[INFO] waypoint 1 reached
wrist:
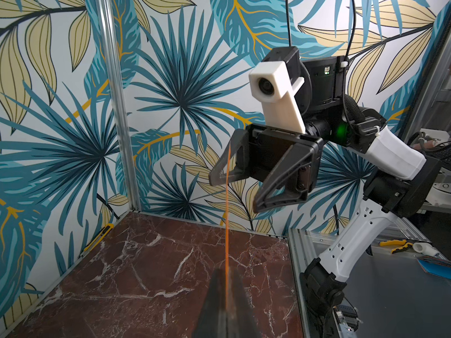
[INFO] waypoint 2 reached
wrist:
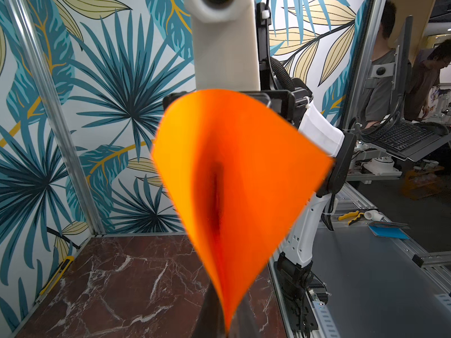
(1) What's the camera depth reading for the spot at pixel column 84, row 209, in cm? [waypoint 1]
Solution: 67.0
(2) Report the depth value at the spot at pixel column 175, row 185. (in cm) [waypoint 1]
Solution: 86.1
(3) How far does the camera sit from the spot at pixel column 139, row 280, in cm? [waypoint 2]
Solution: 62.7
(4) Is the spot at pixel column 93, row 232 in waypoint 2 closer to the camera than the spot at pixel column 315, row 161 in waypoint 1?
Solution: Nope
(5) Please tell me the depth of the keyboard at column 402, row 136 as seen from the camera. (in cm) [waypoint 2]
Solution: 66.4
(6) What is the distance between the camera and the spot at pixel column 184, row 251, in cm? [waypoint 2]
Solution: 72.8
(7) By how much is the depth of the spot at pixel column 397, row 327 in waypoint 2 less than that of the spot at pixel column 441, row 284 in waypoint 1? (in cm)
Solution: 13.4
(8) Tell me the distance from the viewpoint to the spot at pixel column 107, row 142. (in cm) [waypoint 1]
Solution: 73.3
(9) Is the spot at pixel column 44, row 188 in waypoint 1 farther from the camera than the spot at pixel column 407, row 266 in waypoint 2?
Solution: Nope
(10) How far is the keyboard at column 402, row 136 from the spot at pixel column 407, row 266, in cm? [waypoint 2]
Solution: 42.3
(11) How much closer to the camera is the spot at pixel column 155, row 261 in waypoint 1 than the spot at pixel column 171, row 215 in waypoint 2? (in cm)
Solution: 20.1
